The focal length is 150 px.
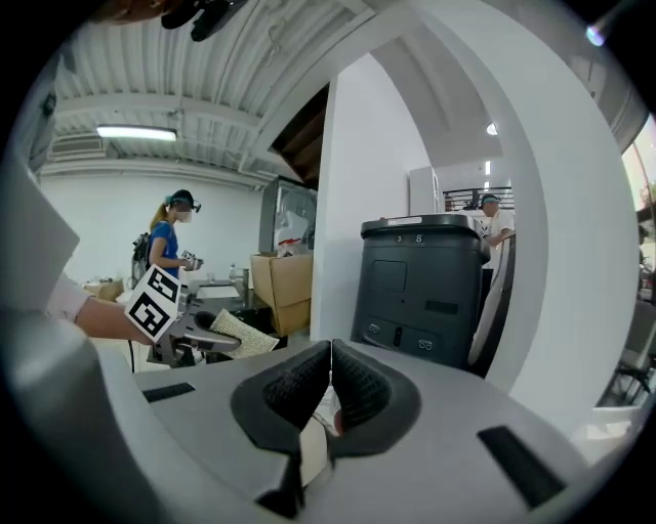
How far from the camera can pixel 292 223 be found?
5.441 ft

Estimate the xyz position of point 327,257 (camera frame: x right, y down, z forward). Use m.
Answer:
(-0.021, -0.031, 0.857)

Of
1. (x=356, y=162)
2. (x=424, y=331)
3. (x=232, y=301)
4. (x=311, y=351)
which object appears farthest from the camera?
(x=356, y=162)

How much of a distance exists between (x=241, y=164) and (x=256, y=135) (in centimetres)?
71.8

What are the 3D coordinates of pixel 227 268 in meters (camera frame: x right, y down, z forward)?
(-2.056, 0.111, 2.730)

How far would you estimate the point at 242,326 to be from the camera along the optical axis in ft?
0.833

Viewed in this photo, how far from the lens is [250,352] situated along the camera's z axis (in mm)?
266

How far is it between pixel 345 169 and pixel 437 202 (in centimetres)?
129.0

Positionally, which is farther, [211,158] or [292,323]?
[211,158]

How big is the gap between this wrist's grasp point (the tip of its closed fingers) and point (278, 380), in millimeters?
51

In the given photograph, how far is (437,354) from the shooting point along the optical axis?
48.0 cm

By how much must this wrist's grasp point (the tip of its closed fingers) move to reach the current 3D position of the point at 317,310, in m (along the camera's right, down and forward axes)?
(-0.075, 0.224, 0.771)

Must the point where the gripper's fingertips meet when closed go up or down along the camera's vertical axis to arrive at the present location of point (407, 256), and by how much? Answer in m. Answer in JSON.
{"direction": "up", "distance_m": 0.080}

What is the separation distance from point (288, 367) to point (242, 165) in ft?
9.762

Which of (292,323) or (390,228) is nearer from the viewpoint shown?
(390,228)

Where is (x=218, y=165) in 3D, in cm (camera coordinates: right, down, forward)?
(-216.4, -188.8, 231.0)

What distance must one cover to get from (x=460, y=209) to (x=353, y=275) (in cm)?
554.0

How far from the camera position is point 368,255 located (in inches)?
28.97

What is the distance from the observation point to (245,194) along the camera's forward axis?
9.503 feet

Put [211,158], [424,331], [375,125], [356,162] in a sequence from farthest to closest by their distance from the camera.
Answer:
[211,158] → [375,125] → [356,162] → [424,331]

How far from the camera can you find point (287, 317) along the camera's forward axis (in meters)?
0.857

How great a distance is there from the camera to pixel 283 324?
2.785 feet

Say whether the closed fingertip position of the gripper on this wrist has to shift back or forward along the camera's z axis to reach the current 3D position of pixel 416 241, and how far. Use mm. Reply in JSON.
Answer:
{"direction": "forward", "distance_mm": 459}

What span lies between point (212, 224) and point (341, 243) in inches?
114.16

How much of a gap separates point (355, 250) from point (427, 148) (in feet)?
13.716

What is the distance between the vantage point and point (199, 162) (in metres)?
2.057
